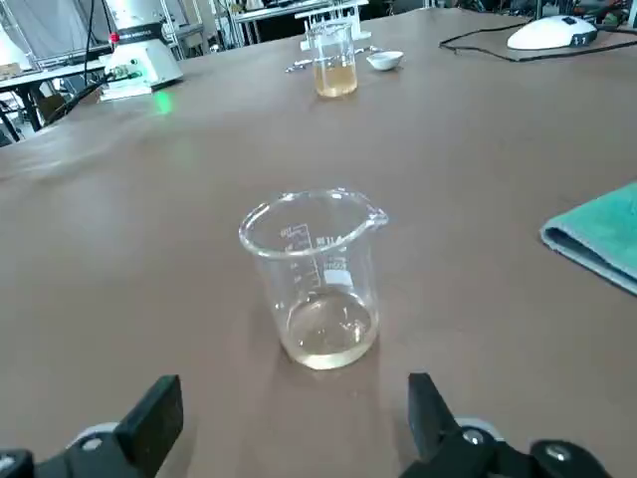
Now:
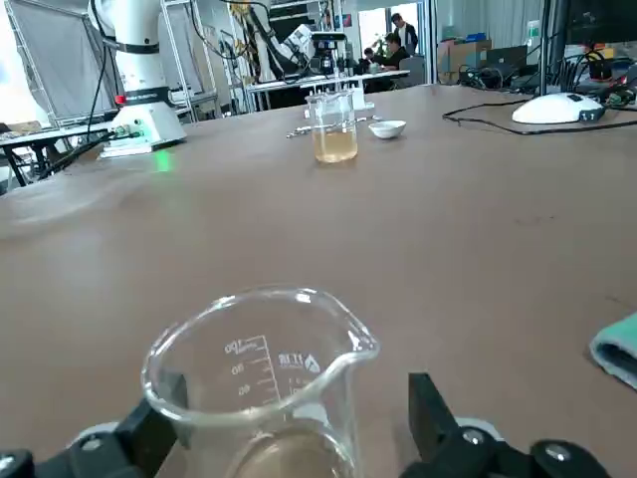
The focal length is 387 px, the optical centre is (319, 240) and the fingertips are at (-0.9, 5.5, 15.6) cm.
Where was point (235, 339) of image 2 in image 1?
[287, 226]
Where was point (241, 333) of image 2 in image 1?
[292, 221]
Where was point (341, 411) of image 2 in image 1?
[363, 264]
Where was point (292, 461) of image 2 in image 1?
[328, 312]
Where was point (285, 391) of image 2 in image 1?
[321, 266]
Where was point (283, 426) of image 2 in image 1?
[320, 289]
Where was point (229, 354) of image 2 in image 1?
[283, 237]
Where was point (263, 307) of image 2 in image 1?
[310, 202]
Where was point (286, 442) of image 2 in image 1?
[323, 301]
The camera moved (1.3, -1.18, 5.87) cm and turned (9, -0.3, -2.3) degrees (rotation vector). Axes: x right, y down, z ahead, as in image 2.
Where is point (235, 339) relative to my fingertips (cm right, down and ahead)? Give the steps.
In image 1: (287, 226)
Lens distortion: small
Without the rotation = (287, 226) rotated by (-9, 0.3, 2.3) degrees = (288, 286)
Parallax in x = 288 − 235 = 53 px
Pixels from centre = 288 − 319 = -31 px
Depth = (focal length × move right − pixels from centre × move ahead) / parallax = (387 × 1.3 − (-31) × 5.87) / 53 = (503.1 − (-181.97)) / 53 = 685.07 / 53 = 12.9 cm
Right of the camera = (x − centre x) × depth / focal length = (235 − 319) × 12.9 / 387 = -2.8 cm
Down from the camera = (y − centre y) × depth / focal length = (339 − 240) × 12.9 / 387 = 3.3 cm
Offset = (right, down, depth) − fingertips = (-2.8, 3.3, 12.9) − (-0.9, 5.5, 15.6) = (-1.9, -2.2, -2.7) cm
Between the fingers? no
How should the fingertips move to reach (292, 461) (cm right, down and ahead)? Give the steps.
In image 1: (328, 312)
Lens distortion: small
Without the rotation = (328, 312) rotated by (-9, 0.3, 2.3) degrees = (326, 378)
Parallax in y = 378 − 461 = -83 px
Pixels from centre = 378 − 240 = 138 px
Depth = (focal length × move down − pixels from centre × move ahead) / parallax = (387 × (-1.18) − 138 × 5.87) / (-83) = (-456.66 − 810.06) / (-83) = -1266.72 / (-83) = 15.3 cm
Right of the camera = (x − centre x) × depth / focal length = (292 − 319) × 15.3 / 387 = -1.1 cm
Down from the camera = (y − centre y) × depth / focal length = (461 − 240) × 15.3 / 387 = 8.7 cm
Offset = (right, down, depth) − fingertips = (-1.1, 8.7, 15.3) − (-0.9, 5.5, 15.6) = (-0.2, 3.2, -0.3) cm
Between the fingers? no
